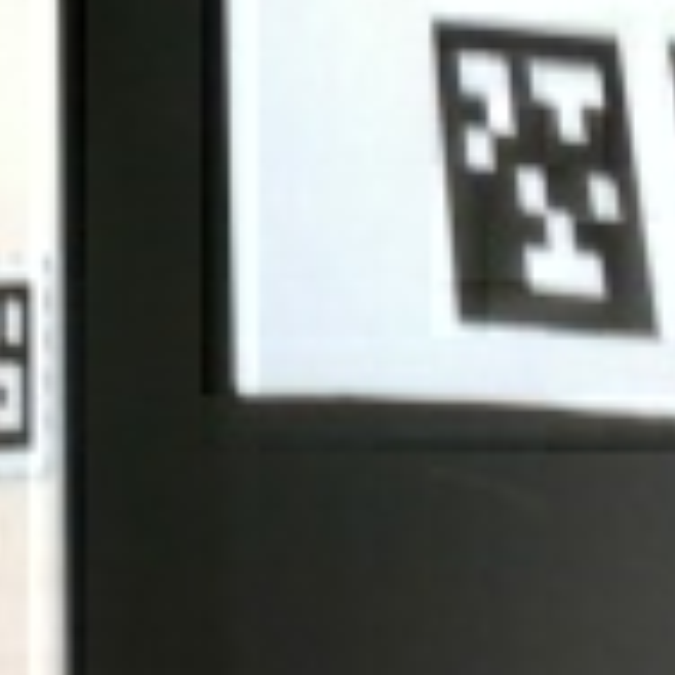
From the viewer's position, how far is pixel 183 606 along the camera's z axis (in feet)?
0.762

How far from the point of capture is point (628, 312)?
274 millimetres

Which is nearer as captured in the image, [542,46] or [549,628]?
[549,628]

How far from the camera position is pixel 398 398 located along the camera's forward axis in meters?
0.256

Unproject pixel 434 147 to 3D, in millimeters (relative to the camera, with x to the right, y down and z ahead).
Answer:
(23, -26, 277)

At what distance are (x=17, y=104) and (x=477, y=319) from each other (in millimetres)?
108

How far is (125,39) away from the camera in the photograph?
0.880 ft

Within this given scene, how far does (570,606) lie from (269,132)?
0.298ft

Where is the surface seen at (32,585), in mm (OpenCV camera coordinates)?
(-54, 25, 196)

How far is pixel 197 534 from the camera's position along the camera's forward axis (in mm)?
237

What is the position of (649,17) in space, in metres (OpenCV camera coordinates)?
(0.079, -0.046, 0.301)

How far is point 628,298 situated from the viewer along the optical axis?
0.904 ft

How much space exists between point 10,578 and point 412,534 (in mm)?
90

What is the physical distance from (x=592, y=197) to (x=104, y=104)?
4.64 inches

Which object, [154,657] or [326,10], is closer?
[154,657]

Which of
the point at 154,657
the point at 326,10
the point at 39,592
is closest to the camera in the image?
the point at 39,592

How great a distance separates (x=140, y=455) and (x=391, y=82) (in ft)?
0.277

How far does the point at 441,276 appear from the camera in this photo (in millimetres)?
267

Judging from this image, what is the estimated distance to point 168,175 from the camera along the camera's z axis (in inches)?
10.25

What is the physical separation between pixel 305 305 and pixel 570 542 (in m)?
0.065

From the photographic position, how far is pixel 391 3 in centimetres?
28.7

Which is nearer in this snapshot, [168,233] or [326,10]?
[168,233]

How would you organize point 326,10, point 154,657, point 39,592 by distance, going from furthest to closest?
point 326,10
point 154,657
point 39,592
